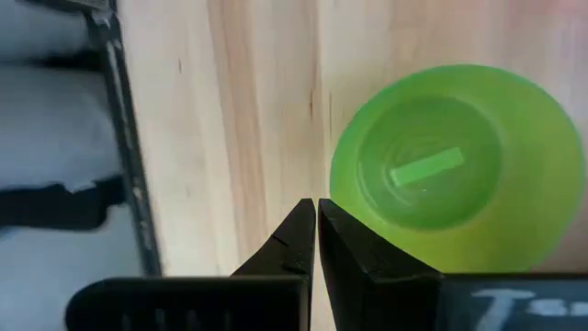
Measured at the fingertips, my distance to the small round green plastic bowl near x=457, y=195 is 128 millimeters.
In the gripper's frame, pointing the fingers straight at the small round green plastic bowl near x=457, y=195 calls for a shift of 96 millimeters to the right and 30 millimeters down.
